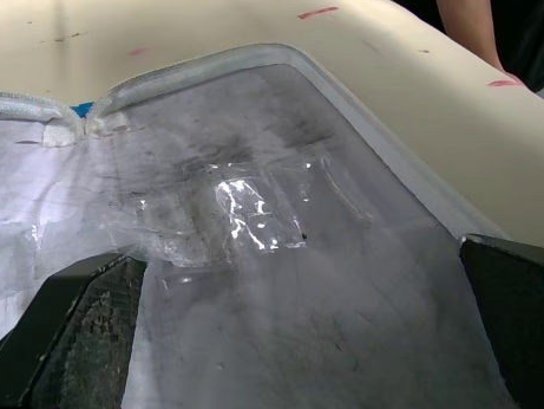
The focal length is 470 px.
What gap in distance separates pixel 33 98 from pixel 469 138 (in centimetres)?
13.7

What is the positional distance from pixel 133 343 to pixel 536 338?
73mm

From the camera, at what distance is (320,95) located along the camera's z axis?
0.473ft

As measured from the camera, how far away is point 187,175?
124mm

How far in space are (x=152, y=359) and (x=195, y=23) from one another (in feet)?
0.547

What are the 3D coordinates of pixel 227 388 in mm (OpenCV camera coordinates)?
(-9, 35, 87)

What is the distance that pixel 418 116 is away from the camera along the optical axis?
137 mm

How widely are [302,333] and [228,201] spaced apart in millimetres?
39

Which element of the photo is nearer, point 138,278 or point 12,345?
point 12,345

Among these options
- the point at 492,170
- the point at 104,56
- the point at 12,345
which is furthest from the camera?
the point at 104,56

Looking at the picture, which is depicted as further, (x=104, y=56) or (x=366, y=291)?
(x=104, y=56)

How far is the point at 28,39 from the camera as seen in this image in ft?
0.715

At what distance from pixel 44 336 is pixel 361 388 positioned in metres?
0.055

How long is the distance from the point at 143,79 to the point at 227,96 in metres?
0.029

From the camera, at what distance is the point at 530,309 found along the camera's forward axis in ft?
0.245

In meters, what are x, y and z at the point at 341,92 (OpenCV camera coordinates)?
(0.021, -0.034, 0.142)

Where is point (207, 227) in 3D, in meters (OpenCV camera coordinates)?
(-0.016, 0.006, 0.112)

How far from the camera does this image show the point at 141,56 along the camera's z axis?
0.191 meters

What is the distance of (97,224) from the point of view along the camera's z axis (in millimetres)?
114

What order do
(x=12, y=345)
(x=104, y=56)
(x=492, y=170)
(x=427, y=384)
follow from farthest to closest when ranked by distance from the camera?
(x=104, y=56) → (x=492, y=170) → (x=427, y=384) → (x=12, y=345)

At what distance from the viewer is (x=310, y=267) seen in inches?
4.02

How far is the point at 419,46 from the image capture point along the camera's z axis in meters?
0.174

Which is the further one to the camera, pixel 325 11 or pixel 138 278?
pixel 325 11
